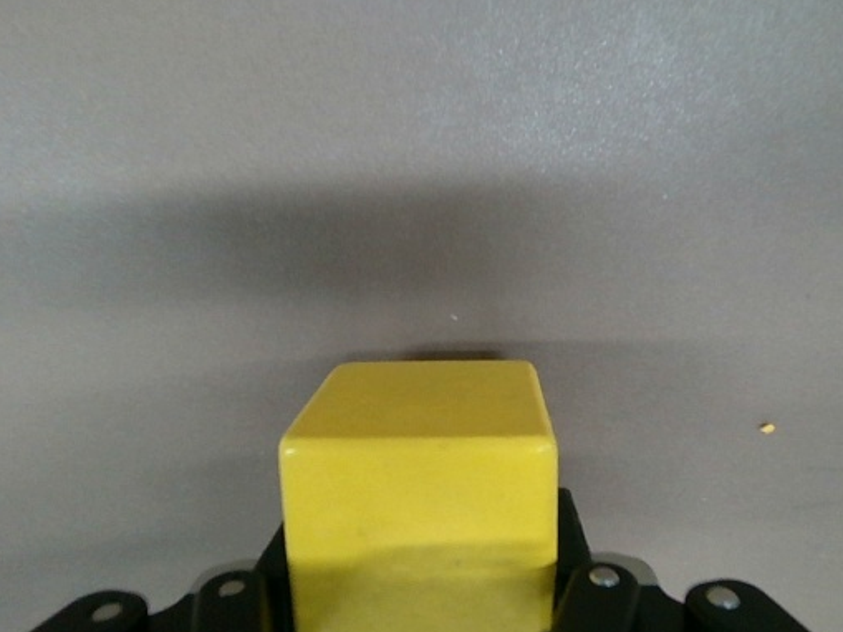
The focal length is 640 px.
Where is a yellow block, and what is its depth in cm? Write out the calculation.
Position in the image: (418, 467)
Opposite edges: (285, 521), (555, 521)
Span in pixels = 555 - 285 = 270 px
Actual span: about 5.0 cm
Distance from the camera = focal length * actual span / span in pixels = 640 * 5.0 / 270 = 11.9 cm
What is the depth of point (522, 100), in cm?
15.8
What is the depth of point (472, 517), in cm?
11.7
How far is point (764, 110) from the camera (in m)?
0.158
